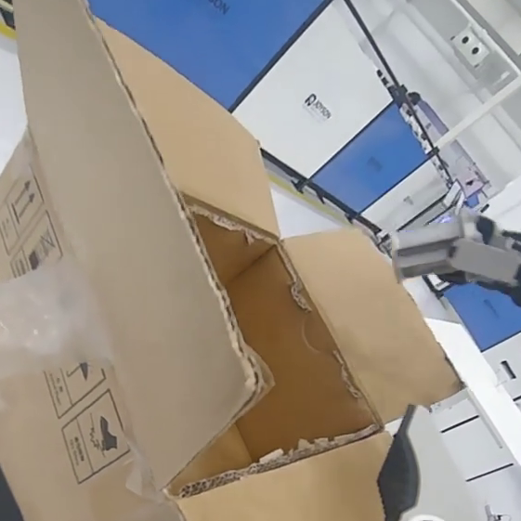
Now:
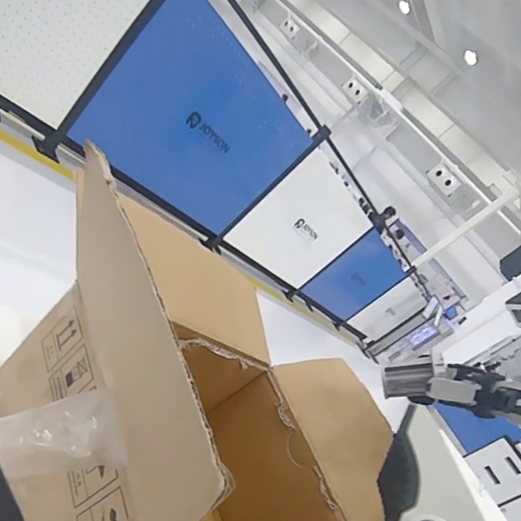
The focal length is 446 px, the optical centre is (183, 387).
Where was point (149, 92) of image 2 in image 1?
out of view
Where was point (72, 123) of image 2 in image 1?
out of view
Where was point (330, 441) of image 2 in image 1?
[353, 328]
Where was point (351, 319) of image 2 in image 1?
[366, 211]
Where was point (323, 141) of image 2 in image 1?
out of view
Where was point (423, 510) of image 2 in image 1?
on the gripper
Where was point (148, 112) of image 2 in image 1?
out of view
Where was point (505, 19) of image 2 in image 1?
out of view
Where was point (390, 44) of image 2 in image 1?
out of view
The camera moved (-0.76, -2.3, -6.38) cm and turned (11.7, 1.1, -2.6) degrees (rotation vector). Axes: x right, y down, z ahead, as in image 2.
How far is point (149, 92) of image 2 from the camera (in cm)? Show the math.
Match in image 1: out of view, so can't triangulate
Estimated depth ≈ 220.3 cm
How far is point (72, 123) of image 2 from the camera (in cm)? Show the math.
Match in image 1: out of view, so can't triangulate
Estimated depth ≈ 220.3 cm
